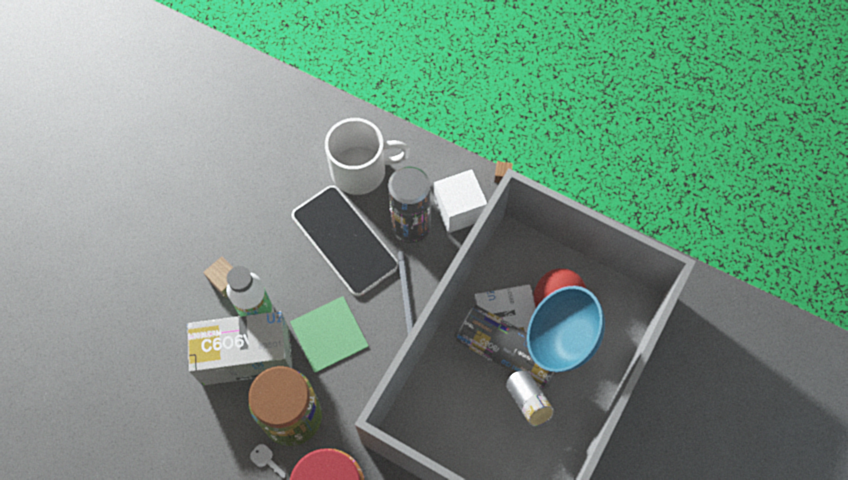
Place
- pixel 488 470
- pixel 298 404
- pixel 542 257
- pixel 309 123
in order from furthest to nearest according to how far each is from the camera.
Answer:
pixel 309 123, pixel 542 257, pixel 488 470, pixel 298 404

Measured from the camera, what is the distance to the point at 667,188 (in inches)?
89.29

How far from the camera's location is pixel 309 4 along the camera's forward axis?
249.3 centimetres

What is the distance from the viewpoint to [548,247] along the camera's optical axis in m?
1.25

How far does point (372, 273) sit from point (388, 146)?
0.17m

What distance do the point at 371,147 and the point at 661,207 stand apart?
1154mm

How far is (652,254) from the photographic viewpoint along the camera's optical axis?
1143mm

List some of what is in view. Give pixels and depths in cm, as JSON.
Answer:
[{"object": "jar", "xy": [285, 406], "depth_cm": 105.2}, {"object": "can", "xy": [500, 343], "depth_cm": 112.3}]

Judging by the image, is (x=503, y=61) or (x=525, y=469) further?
(x=503, y=61)

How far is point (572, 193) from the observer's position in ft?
7.43

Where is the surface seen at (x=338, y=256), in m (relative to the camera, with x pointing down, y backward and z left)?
(0.023, -1.243, 0.117)

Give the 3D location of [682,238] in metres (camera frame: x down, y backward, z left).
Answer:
(-0.004, -2.214, -0.631)

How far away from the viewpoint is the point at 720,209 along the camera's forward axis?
2245 millimetres

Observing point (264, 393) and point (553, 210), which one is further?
point (553, 210)

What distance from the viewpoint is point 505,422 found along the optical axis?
1.16 meters

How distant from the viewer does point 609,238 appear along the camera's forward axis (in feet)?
3.83

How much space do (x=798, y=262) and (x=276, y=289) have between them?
1.46 m

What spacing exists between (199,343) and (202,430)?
0.12 m
